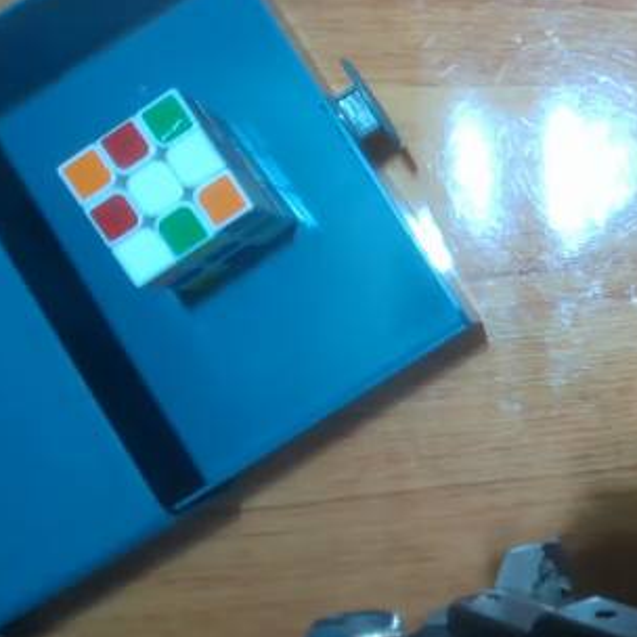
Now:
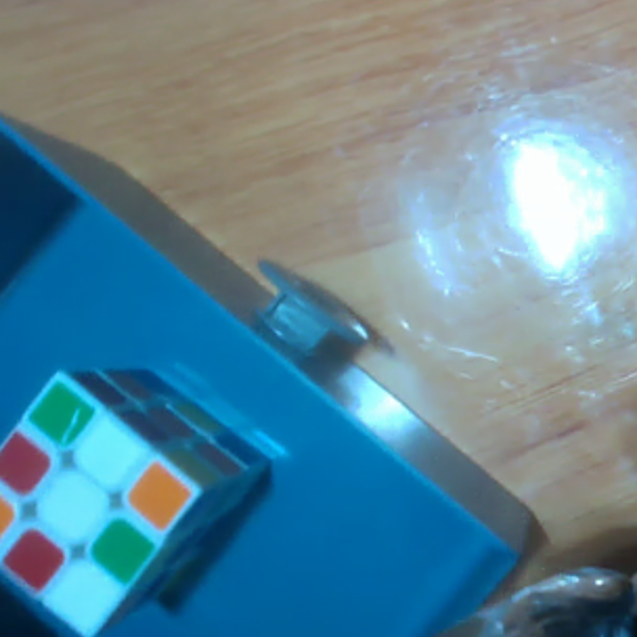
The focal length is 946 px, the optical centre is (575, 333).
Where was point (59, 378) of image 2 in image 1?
[173, 93]
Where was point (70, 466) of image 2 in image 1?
[162, 158]
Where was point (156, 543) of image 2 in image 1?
[208, 234]
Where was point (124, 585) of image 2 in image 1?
[176, 256]
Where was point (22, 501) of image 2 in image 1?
[118, 173]
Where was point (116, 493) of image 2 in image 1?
[190, 188]
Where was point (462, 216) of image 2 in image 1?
[500, 84]
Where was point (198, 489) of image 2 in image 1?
[250, 204]
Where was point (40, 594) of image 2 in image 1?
[111, 243]
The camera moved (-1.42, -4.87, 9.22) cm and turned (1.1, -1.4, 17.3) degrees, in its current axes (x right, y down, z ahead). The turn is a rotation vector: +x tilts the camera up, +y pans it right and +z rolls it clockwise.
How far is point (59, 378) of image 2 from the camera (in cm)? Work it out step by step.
In image 1: (173, 93)
Lens distortion: small
With the camera's turn undone = (173, 93) rotated by (-1.1, 1.4, -17.3) degrees = (152, 239)
Disparity in y = 239 - 378 = -139 px
Pixels from centre = 239 - 333 = -94 px
Depth = (focal length * move down - pixels from centre * move ahead) / disparity = (946 * (-4.87) - (-94) * 9.22) / (-139) = (-4607.02 - (-866.68)) / (-139) = -3740.34 / (-139) = 26.9 cm
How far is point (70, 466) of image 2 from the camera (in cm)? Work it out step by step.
In image 1: (162, 158)
Lens distortion: small
With the camera's turn undone = (162, 158) rotated by (-1.1, 1.4, -17.3) degrees = (160, 304)
Disparity in y = 304 - 466 = -162 px
Pixels from centre = 304 - 333 = -29 px
Depth = (focal length * move down - pixels from centre * move ahead) / disparity = (946 * (-4.87) - (-29) * 9.22) / (-162) = (-4607.02 - (-267.38)) / (-162) = -4339.64 / (-162) = 26.8 cm
